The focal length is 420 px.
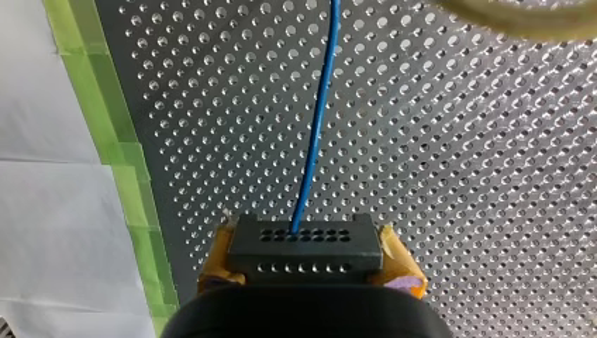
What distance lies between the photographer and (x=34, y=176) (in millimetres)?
490

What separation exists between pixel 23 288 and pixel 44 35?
1.284 feet

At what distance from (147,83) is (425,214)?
12.44 inches

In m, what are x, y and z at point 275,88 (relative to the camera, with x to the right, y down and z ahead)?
(-0.024, -0.089, 0.404)

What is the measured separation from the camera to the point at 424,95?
0.39m

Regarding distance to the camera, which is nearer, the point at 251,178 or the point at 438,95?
the point at 438,95

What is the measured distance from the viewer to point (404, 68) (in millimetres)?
386

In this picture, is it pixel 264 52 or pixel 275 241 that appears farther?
pixel 264 52

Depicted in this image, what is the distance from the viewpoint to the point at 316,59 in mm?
387

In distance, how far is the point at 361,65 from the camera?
386mm

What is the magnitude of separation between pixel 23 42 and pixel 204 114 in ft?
0.60

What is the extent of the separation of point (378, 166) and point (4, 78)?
389 millimetres

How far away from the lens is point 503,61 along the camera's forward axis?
374 mm

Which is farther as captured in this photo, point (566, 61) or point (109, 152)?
point (109, 152)

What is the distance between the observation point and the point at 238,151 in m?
0.44

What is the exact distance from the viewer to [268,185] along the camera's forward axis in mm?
458

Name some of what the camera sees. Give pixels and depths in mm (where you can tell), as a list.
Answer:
- black connector (303, 247): 117 mm
- blue cable (318, 120)

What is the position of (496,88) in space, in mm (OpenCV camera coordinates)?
(176, -84, 383)
